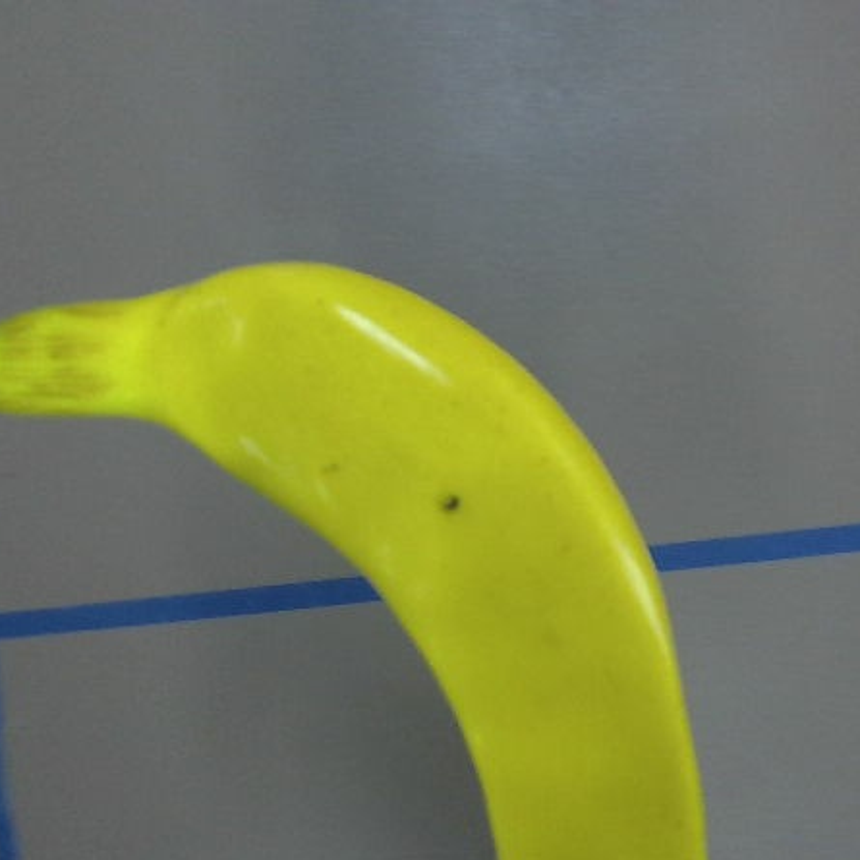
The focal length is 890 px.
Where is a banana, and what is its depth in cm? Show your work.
Position in the image: (346, 397)
Edges: (157, 294), (703, 830)
Size in the image = sqrt((703 - 157)^2 + (830 - 294)^2) = 765 px
Physical size: about 11.5 cm
Distance from the camera = focal length * physical size / size in the image = 890 * 11.5 / 765 = 13.4 cm
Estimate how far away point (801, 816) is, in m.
0.329
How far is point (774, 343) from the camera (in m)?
0.332
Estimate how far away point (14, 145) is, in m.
0.370
